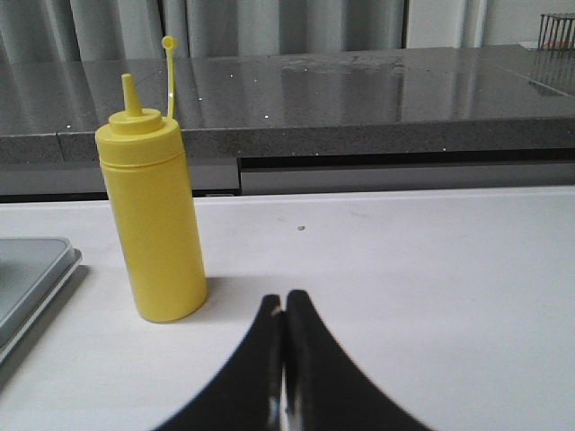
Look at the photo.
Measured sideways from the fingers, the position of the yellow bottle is 10.1 centimetres to the left.
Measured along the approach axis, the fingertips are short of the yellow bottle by 19.9 centimetres.
